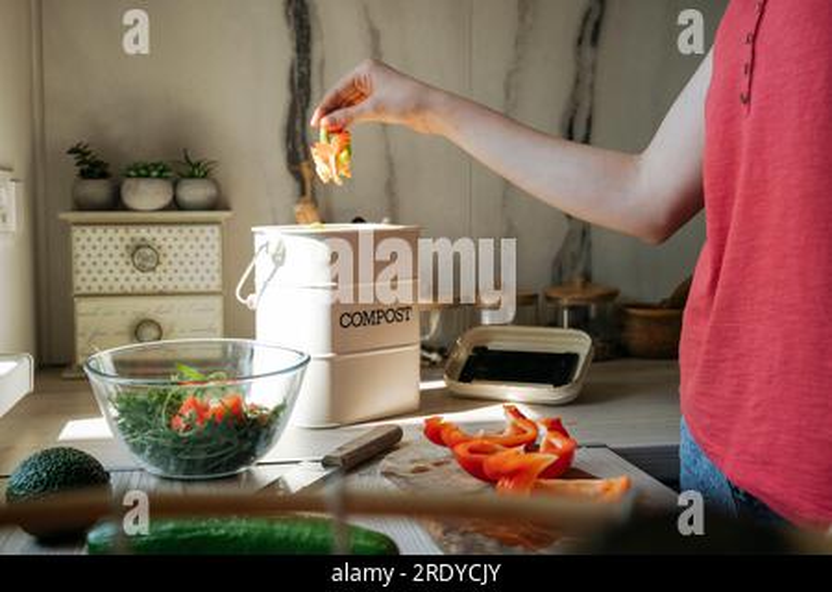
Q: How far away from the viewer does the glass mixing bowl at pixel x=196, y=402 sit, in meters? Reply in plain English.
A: Measured from the camera, the glass mixing bowl at pixel x=196, y=402 is 1.533 meters away.
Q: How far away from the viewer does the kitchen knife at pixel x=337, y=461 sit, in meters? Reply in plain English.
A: Measured from the camera, the kitchen knife at pixel x=337, y=461 is 1.598 meters away.
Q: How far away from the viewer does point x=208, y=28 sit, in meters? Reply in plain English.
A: Measured from the camera, point x=208, y=28 is 2.367 meters away.
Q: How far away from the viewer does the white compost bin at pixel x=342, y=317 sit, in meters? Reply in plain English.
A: Measured from the camera, the white compost bin at pixel x=342, y=317 is 1.872 meters away.
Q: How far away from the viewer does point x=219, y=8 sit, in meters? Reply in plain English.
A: Measured from the camera, point x=219, y=8 is 2.368 meters away.
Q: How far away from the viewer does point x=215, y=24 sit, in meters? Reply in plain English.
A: Measured from the camera, point x=215, y=24 is 2.369 meters away.
